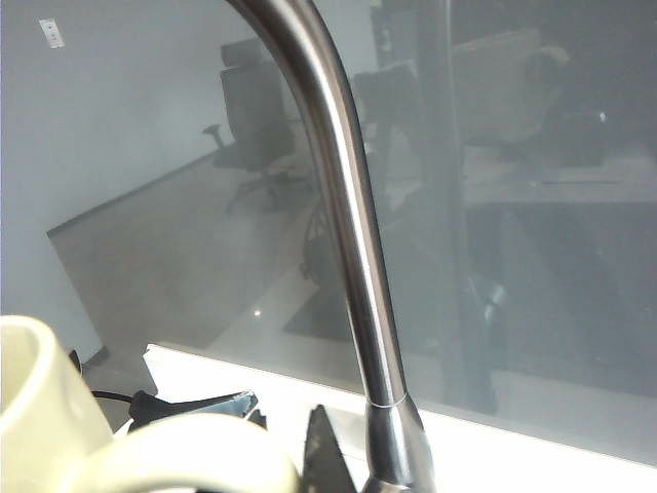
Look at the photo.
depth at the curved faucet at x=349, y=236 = 23 cm
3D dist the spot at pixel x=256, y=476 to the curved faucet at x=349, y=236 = 15 cm
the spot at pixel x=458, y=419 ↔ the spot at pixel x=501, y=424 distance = 3 cm
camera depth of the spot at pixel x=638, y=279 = 25 cm
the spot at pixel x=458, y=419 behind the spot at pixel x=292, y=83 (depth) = 16 cm
